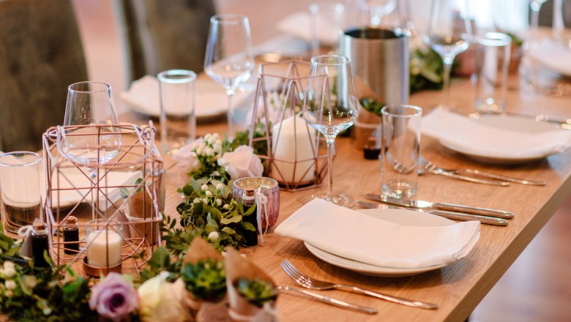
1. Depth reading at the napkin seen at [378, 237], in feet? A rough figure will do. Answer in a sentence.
The z-distance from the camera to the napkin seen at [378, 237] is 5 feet.
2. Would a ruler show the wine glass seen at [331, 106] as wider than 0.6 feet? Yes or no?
No
